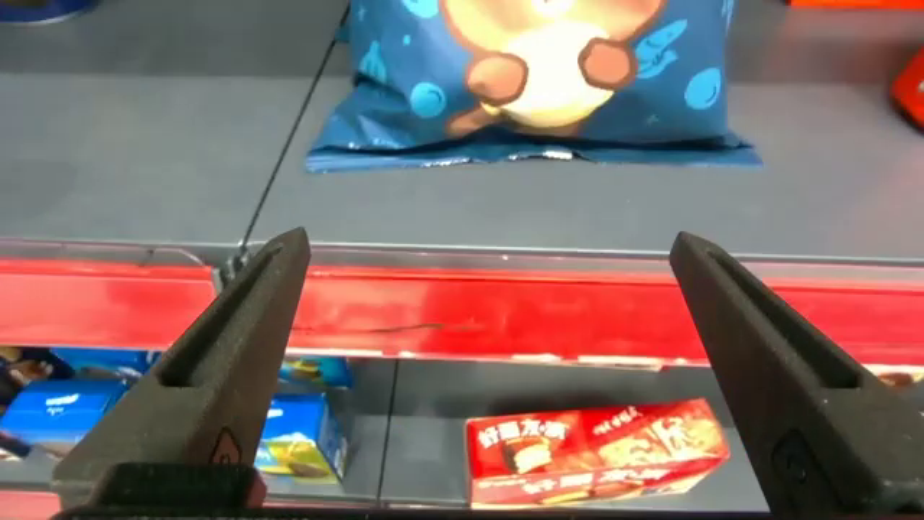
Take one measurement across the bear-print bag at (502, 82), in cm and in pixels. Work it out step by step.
True span ≈ 15.1 cm
Endpoints: (355, 85), (724, 79)
Span in the image = √((724 − 355)² + (85 − 79)²) = 369 px
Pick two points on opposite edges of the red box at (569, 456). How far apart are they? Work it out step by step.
True span ≈ 23.2 cm
Endpoints: (469, 465), (727, 443)
Span in the image = √((727 − 469)² + (465 − 443)²) = 259 px
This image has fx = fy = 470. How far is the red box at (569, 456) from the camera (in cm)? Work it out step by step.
Depth = focal length × true span / span in the image = 470 × 23.2 / 259 = 42.1 cm
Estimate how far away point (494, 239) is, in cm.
18.6
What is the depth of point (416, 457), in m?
0.48
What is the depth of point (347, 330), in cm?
20.0
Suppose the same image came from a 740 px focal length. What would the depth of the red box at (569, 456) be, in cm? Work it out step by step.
Depth = focal length × true span / span in the image = 740 × 23.2 / 259 = 66.3 cm
